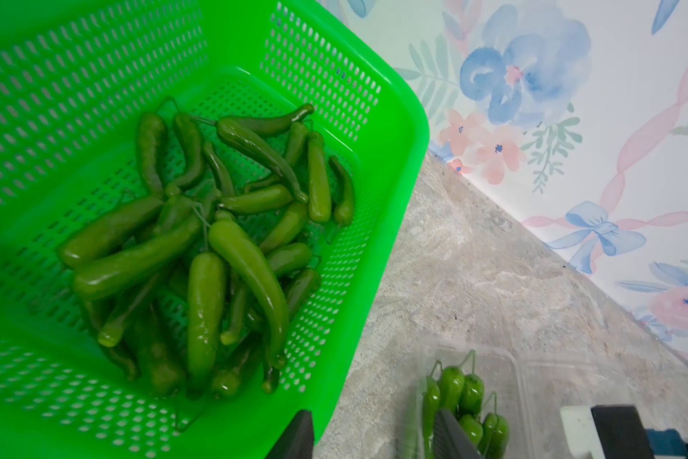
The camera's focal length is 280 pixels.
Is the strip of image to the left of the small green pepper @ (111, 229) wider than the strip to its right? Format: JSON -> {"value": "no"}
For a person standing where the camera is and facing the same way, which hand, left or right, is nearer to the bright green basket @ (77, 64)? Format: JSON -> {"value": "left"}
